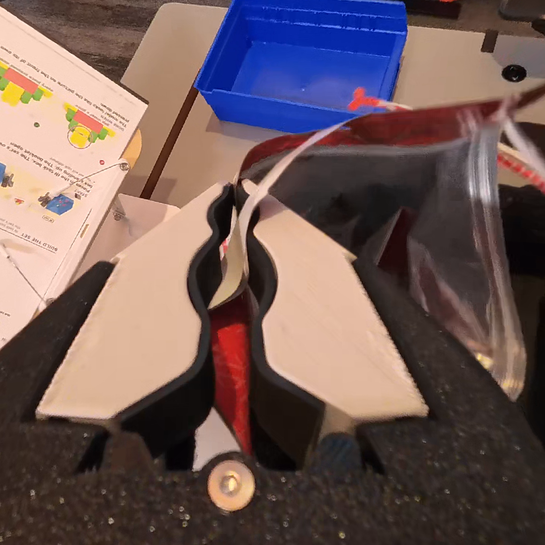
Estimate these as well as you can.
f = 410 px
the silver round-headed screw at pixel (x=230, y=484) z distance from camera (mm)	55
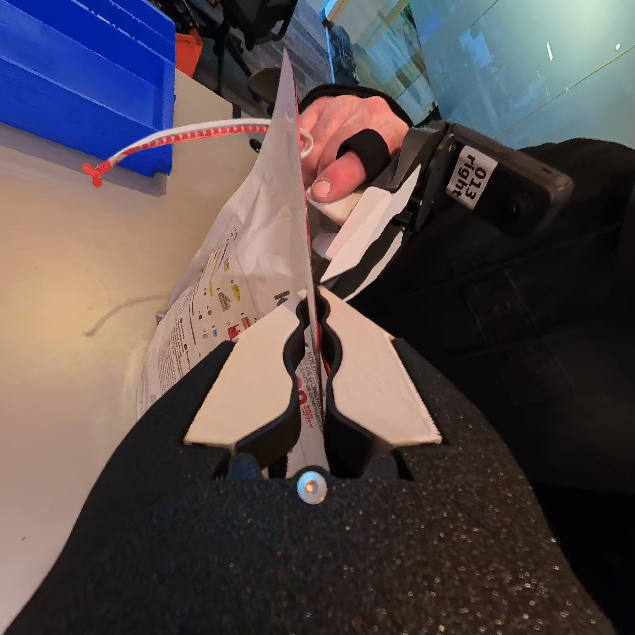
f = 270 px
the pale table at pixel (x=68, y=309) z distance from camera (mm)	308
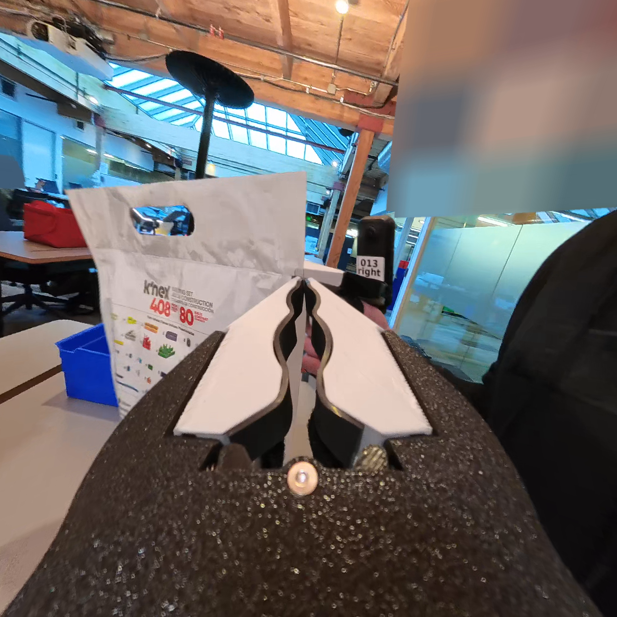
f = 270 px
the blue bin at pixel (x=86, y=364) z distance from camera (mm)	423
